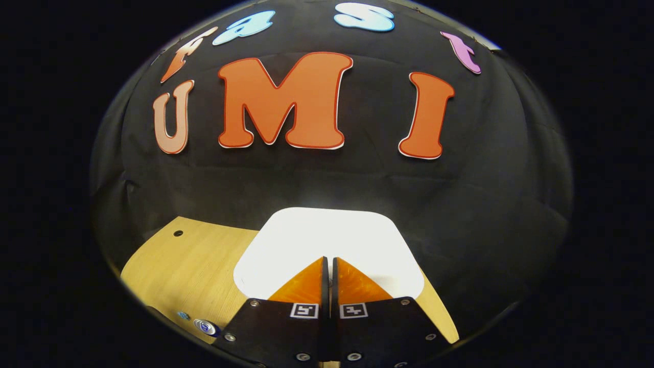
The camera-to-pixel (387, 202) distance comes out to 512 mm.
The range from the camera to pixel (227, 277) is 352 mm.
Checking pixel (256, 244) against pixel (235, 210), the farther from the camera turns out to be pixel (235, 210).
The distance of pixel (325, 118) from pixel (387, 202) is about 347 mm.
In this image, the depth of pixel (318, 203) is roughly 511 mm.
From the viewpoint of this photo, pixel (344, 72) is 294 mm away.
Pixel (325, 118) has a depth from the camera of 360 mm.
